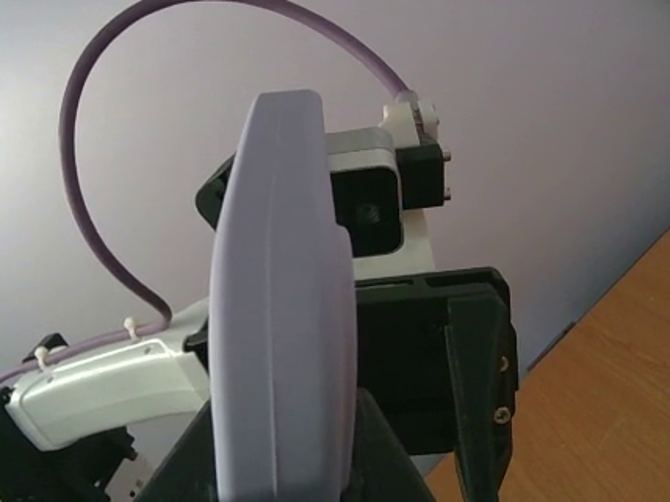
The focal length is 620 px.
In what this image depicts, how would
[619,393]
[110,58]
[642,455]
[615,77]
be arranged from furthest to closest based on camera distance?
[615,77], [110,58], [619,393], [642,455]

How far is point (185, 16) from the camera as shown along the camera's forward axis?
0.71 metres

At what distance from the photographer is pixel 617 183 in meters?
0.81

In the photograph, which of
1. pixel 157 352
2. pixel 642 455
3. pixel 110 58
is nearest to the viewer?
pixel 157 352

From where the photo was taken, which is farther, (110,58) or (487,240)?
(487,240)

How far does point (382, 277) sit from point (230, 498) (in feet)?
0.65

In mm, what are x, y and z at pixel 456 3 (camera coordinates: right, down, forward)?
(148, -303, 741)

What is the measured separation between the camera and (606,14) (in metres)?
0.76

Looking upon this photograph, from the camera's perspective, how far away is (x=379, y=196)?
8.30 inches

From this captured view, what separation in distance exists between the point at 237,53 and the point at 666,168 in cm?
56.4

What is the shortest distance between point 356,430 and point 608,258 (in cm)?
83.5

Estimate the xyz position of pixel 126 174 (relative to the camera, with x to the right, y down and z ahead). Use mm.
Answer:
(-263, -97, 750)

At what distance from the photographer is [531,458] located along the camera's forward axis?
0.67 meters

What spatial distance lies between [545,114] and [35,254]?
2.219ft

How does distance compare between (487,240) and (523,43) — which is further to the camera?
(487,240)

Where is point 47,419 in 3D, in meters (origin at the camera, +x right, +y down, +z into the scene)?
(-0.206, 0.121, 0.432)

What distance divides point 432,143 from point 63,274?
0.68 meters

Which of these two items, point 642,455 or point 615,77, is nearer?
point 642,455

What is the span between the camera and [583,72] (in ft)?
2.54

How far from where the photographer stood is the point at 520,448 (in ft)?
2.29

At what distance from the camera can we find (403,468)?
0.07 m

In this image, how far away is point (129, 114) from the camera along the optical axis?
73.2 centimetres
